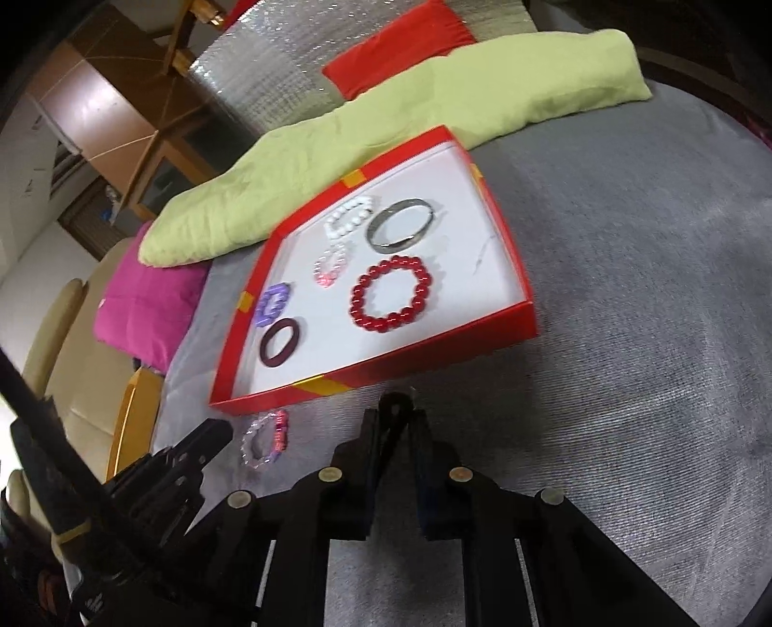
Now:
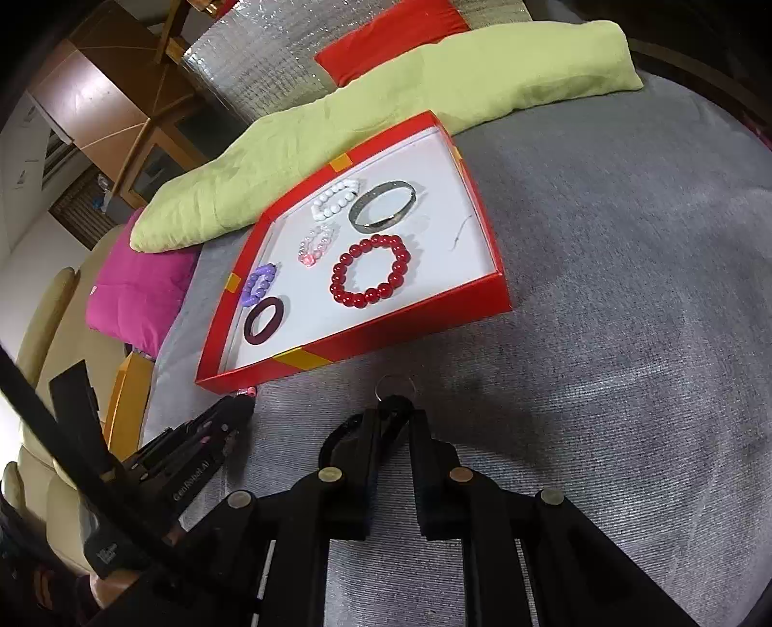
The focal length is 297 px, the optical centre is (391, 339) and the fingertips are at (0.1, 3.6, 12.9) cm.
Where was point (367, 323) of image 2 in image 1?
[393, 353]
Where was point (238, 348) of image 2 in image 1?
[253, 370]
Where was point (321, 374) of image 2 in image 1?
[341, 400]
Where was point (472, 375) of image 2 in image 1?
[500, 403]
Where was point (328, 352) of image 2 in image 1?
[350, 380]
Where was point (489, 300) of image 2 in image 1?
[517, 328]
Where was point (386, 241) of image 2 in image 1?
[407, 263]
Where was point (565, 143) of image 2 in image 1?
[581, 158]
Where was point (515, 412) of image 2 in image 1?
[543, 441]
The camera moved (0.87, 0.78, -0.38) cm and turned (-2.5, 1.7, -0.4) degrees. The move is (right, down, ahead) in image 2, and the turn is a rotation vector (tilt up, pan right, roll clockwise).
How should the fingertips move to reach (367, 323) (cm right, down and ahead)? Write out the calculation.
Match in image 1: (393, 353)
Lens distortion: small
Corrected for the turn = (393, 353) rotated by (2.5, -1.7, 0.4) degrees = (384, 340)
Parallax in x = 384 − 367 = 17 px
Pixels from centre = 384 − 391 = -7 px
Depth = (focal length × move right − pixels from centre × move ahead) ÷ parallax = (297 × 0.87 − (-7) × (-0.38)) ÷ 17 = (258.39 − 2.66) ÷ 17 = 255.73 ÷ 17 = 15.0 cm
Right of the camera = (x − centre x) × depth ÷ focal length = (367 − 391) × 15.0 ÷ 297 = -1.2 cm
Down from the camera = (y − centre y) × depth ÷ focal length = (323 − 339) × 15.0 ÷ 297 = -0.8 cm
Offset = (right, down, depth) − fingertips = (-1.2, -0.8, 15.0) − (0.1, 3.6, 12.9) = (-1.3, -4.4, 2.1) cm
Would closing now pinch that exact spot? no
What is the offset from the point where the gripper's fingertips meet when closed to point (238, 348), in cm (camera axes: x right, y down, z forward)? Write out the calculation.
Match in image 1: (253, 370)
Lens distortion: small
Corrected for the turn = (253, 370) rotated by (2.5, -1.7, 0.4) degrees = (242, 356)
Parallax in y = 356 − 348 = 8 px, too small to triangulate
Depth ≈ 26.0 cm
Right of the camera ≈ -14.8 cm
Down from the camera ≈ 0.9 cm
Offset = (right, down, depth) − fingertips = (-14.8, 0.9, 26.0) − (0.1, 3.6, 12.9) = (-14.9, -2.7, 13.1) cm
Would closing now pinch that exact spot? no
